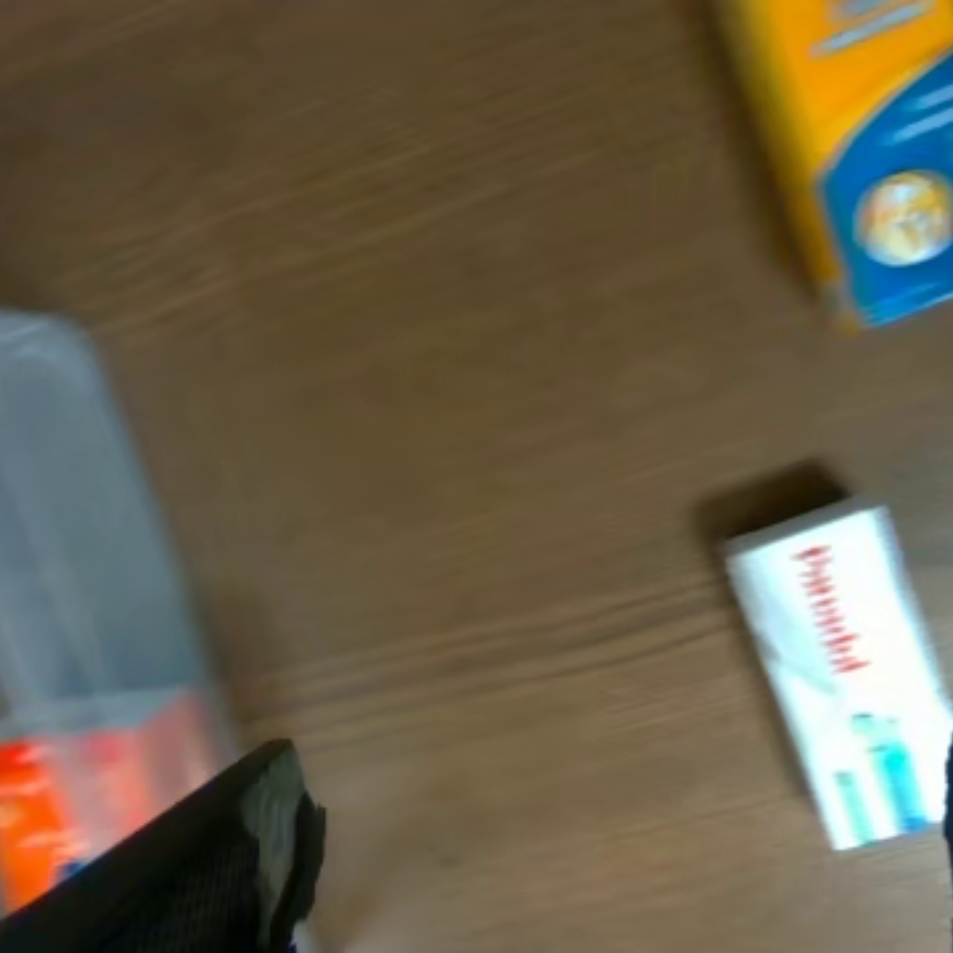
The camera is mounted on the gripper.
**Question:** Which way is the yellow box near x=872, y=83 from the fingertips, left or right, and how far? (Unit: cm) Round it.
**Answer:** right: 8

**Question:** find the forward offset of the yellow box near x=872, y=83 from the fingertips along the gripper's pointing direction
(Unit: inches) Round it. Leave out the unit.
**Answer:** 8

